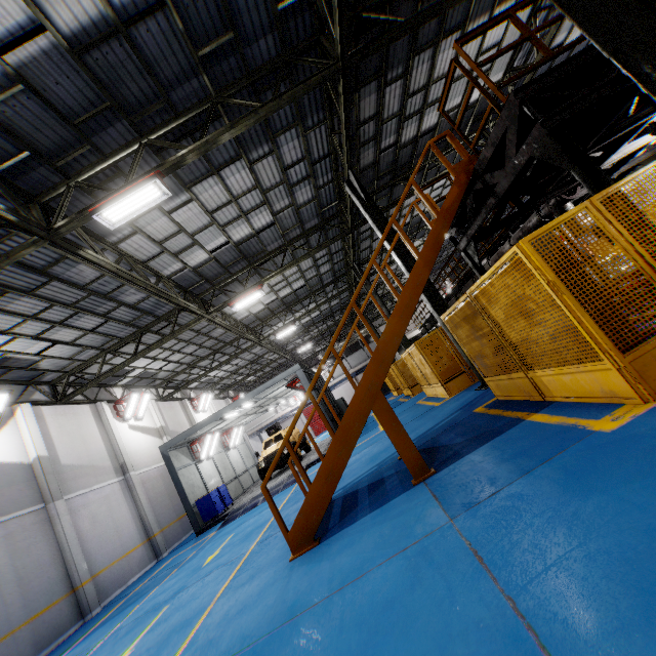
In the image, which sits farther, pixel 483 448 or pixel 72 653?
pixel 72 653

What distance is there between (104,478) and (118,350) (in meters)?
5.69

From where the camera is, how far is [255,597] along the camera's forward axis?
15.4 feet

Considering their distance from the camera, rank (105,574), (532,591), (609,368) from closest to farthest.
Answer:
(532,591) < (609,368) < (105,574)

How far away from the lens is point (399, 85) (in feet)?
34.0

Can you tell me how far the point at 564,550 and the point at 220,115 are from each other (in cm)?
987

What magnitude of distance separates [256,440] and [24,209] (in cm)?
3052

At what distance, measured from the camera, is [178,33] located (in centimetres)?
627

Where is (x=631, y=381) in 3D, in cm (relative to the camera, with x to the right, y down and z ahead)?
(334, 59, 361)

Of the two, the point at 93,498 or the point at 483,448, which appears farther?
the point at 93,498

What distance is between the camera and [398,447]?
215 inches

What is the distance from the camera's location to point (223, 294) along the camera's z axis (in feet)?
53.1

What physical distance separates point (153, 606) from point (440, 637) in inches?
330

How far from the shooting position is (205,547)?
36.1 feet

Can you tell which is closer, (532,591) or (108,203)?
(532,591)

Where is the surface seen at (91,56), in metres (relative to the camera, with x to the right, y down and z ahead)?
(-4.25, -4.88, 5.91)

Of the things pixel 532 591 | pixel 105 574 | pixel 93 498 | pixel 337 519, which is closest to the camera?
pixel 532 591

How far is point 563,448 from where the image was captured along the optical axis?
3.70 meters

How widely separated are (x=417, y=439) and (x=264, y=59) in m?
9.72

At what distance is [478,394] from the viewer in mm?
9234

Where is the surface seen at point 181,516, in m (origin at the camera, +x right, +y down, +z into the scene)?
(-7.90, 10.17, 17.73)

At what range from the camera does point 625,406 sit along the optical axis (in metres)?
3.79

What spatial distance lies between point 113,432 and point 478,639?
18.5 meters
